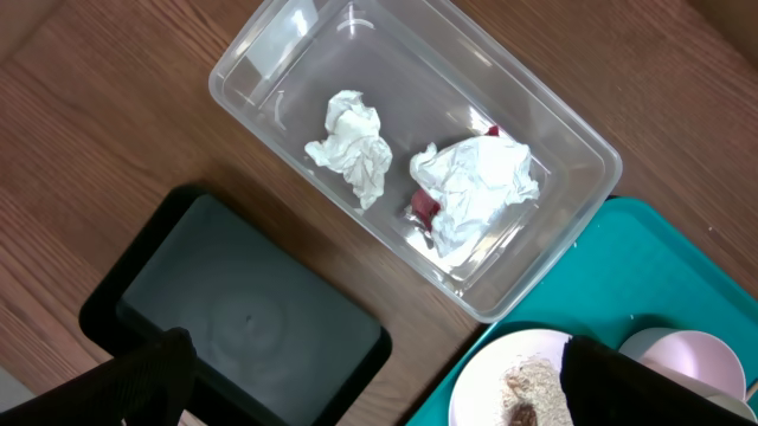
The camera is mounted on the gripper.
Compared with the jaws, the red wrapper located at (425, 211) is off to the right.
The axial distance from the jaws to the red wrapper located at (425, 211) is 27.2 cm.
